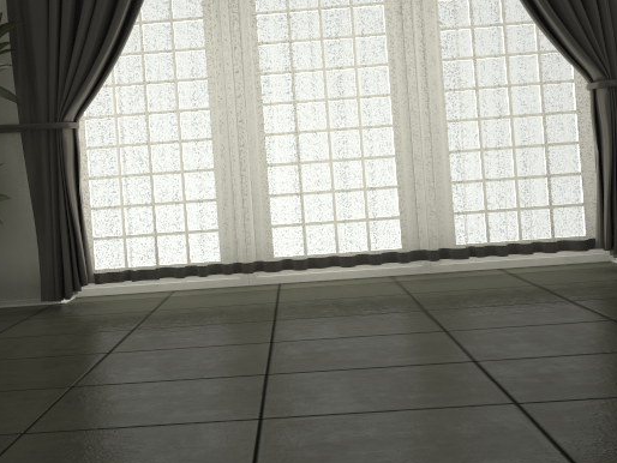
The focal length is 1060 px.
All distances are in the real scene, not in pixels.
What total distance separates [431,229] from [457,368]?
2.47 m

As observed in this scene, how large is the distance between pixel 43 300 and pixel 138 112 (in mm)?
1097

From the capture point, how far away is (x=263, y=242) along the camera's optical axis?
5546mm

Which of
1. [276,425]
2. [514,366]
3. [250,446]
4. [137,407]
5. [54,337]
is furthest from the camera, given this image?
[54,337]

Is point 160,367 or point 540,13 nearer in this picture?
point 160,367

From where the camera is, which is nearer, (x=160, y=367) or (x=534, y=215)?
(x=160, y=367)

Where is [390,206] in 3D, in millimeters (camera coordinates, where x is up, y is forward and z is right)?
(131, 5603, 429)

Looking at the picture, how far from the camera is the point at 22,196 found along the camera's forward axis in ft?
18.3

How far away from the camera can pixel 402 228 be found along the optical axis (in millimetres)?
5514

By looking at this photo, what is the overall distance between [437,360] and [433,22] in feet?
9.03

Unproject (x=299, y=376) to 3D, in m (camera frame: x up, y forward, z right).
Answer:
(-0.42, 3.13, -0.03)

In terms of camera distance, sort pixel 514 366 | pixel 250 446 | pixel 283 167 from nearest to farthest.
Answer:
pixel 250 446
pixel 514 366
pixel 283 167

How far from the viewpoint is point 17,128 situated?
538 cm

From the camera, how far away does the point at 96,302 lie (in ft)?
18.1

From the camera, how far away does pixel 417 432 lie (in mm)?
2384

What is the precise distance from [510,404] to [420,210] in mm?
3058

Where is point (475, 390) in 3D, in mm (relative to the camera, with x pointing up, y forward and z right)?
(-406, 2784, 427)

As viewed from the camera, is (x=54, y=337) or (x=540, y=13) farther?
(x=540, y=13)

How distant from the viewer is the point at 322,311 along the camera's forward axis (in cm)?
458

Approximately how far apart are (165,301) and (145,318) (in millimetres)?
640

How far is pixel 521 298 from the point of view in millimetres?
4588

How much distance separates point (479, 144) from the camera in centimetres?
553

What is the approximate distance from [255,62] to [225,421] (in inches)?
125
